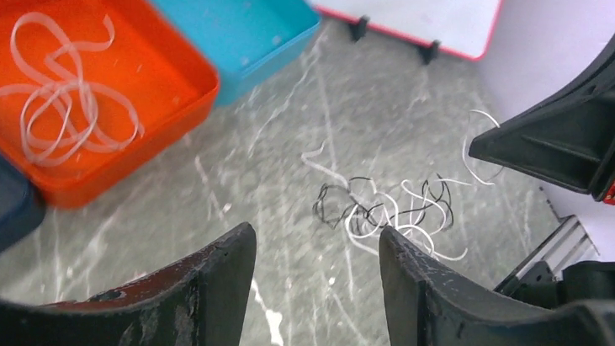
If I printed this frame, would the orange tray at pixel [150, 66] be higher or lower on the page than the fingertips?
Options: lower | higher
higher

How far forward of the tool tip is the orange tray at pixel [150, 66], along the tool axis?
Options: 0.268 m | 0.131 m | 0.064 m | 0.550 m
0.268 m

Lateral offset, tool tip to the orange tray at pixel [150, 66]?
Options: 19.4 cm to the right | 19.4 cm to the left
19.4 cm to the left

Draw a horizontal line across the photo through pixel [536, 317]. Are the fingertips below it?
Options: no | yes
no

